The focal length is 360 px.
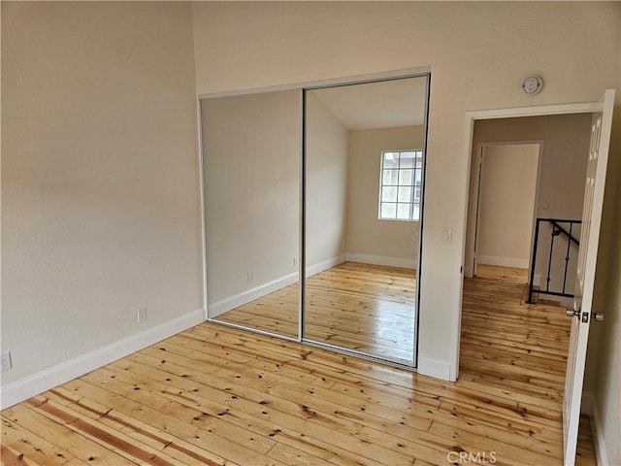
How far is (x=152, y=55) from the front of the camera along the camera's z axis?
332 cm

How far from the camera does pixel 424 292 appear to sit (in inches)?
117

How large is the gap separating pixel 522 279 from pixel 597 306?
407 cm

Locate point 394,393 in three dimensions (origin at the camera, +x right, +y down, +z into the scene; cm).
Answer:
(64, 122, 275)

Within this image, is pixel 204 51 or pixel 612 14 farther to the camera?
pixel 204 51

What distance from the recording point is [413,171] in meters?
3.10

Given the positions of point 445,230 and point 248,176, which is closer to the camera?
point 445,230

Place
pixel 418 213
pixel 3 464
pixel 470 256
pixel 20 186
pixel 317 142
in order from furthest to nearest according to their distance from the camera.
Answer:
pixel 470 256 → pixel 317 142 → pixel 418 213 → pixel 20 186 → pixel 3 464

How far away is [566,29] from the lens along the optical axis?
7.59 feet

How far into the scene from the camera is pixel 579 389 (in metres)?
1.84

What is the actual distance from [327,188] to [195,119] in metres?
1.59

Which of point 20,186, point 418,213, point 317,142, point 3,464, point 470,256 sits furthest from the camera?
point 470,256

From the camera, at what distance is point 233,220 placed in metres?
4.09

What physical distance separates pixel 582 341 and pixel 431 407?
115cm

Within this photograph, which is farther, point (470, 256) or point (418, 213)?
point (470, 256)

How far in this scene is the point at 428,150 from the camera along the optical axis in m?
2.85

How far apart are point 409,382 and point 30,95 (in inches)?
138

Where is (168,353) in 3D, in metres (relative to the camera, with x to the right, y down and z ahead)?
(-1.32, 1.12, 3.37)

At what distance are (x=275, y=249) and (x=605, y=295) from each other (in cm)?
286

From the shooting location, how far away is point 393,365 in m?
3.17

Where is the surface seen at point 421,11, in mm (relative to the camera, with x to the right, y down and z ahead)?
(835, -1667, 2723)

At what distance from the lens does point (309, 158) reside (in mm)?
3590

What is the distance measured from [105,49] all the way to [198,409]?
2883 millimetres
